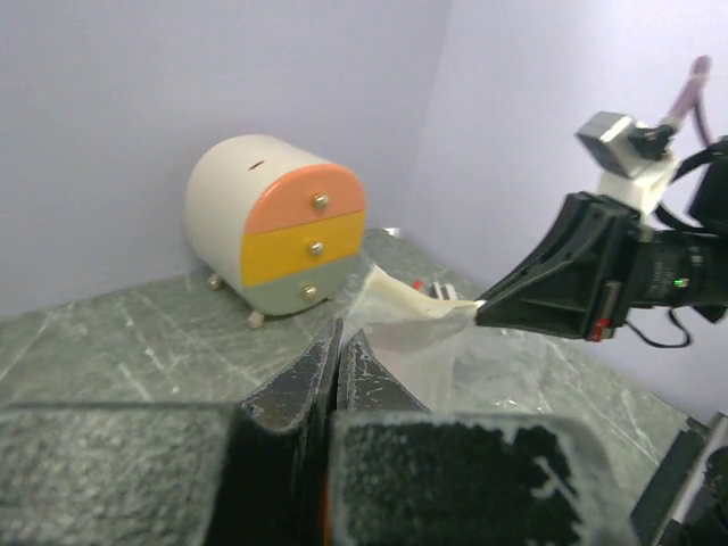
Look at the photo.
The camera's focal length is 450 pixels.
For pixel (538, 322) and pixel (254, 50), whose distance to the camera is larger?
=> Pixel (254, 50).
What distance separates pixel (612, 380) from the camera?
=> 0.724 meters.
What's the depth of pixel (305, 397) in this frame?
=> 0.080 meters.
Let me know the depth of pixel (314, 297).
=> 0.719 meters.
